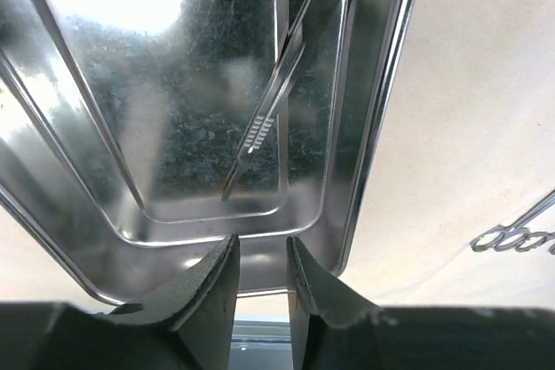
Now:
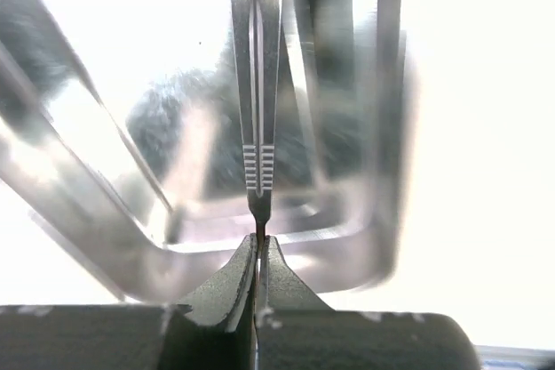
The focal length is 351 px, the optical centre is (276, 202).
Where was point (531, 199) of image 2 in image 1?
[447, 207]
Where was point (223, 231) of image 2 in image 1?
[189, 227]
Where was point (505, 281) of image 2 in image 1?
[425, 273]
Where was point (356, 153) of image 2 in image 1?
[315, 165]
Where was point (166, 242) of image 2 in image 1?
[135, 237]
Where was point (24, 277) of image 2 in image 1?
out of view
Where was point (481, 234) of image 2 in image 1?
[409, 234]
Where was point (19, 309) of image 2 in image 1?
on the gripper
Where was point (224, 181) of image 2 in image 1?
[196, 183]
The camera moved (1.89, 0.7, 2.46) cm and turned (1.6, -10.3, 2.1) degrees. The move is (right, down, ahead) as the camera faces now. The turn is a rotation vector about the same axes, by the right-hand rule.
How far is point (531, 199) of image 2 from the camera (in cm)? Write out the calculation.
In image 1: (447, 207)
Lens distortion: small
Corrected for the turn = (447, 207) rotated by (-1.6, 10.3, -2.1) degrees = (534, 210)
Shift in y = 210 − 199 = 11 px
Pixels from centre = 210 − 202 = 8 px
Depth = (focal length × move down − pixels from centre × move ahead) ÷ shift = (351 × 0.7 − 8 × 2.46) ÷ 11 = (245.7 − 19.68) ÷ 11 = 226.02 ÷ 11 = 20.5 cm
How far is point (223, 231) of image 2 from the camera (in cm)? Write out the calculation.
In image 1: (189, 227)
Lens distortion: small
Corrected for the turn = (189, 227) rotated by (-1.6, 10.3, -2.1) degrees = (255, 238)
Shift in x = 255 − 223 = 32 px
Pixels from centre = 255 − 276 = -21 px
Depth = (focal length × move right − pixels from centre × move ahead) ÷ shift = (351 × 1.89 − (-21) × 2.46) ÷ 32 = (663.39 − (-51.66)) ÷ 32 = 715.05 ÷ 32 = 22.3 cm
